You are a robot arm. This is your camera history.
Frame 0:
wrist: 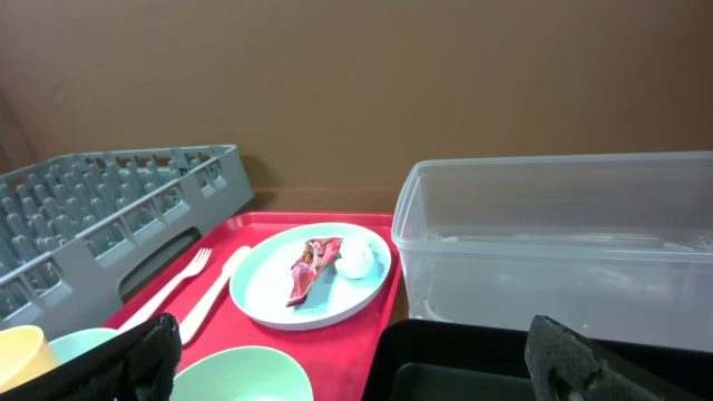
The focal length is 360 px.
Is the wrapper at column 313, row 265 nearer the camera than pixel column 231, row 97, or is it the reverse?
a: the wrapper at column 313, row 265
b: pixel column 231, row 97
a
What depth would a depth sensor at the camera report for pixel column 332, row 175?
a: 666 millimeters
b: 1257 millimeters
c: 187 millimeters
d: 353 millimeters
a
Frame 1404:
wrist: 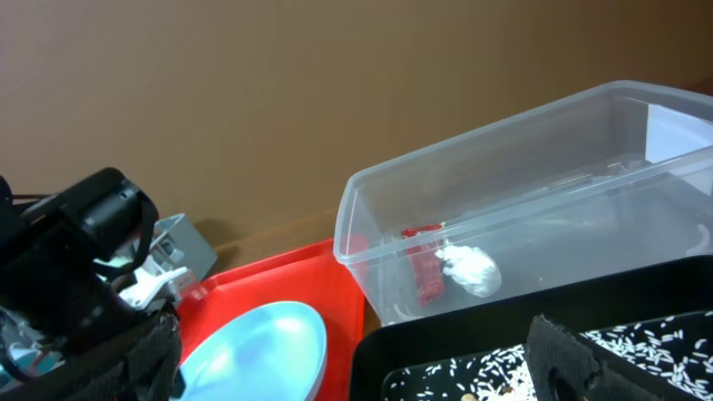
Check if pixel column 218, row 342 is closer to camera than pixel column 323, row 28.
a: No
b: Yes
b
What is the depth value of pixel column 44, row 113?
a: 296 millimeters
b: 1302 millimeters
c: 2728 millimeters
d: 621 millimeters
d
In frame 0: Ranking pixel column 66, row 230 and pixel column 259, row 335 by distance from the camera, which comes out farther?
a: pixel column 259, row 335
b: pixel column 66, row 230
b
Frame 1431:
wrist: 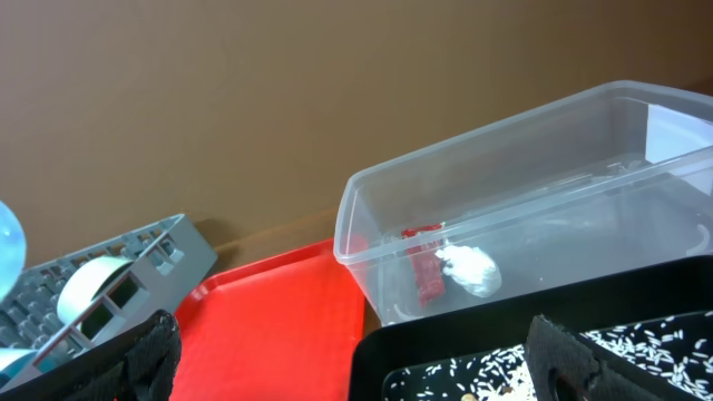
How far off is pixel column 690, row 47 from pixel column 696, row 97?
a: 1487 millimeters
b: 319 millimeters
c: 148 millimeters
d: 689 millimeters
b
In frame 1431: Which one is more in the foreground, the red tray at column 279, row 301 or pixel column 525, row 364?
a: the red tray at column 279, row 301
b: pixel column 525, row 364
b
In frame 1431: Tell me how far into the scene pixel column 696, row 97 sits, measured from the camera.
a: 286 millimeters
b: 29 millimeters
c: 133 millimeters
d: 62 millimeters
a
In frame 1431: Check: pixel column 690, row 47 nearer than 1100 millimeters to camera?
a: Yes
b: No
a
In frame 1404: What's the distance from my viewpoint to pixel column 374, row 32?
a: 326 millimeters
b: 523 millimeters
b
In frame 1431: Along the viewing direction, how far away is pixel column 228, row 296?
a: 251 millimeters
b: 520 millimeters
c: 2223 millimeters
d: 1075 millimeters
b
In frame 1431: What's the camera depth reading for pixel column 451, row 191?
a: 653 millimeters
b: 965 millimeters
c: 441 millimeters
c
